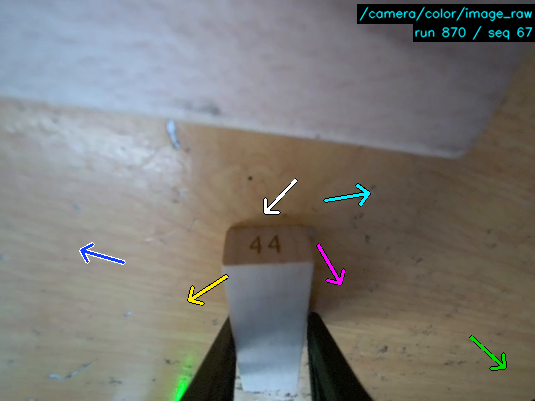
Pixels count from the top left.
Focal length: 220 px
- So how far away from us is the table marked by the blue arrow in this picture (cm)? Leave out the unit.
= 7.0
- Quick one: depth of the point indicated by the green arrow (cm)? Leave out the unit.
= 13.4
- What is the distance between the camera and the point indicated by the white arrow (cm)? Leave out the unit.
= 6.7
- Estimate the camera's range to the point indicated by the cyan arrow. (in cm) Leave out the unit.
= 6.5
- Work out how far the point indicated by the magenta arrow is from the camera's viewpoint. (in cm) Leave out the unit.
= 8.5
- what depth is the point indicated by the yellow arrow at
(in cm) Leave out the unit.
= 8.5
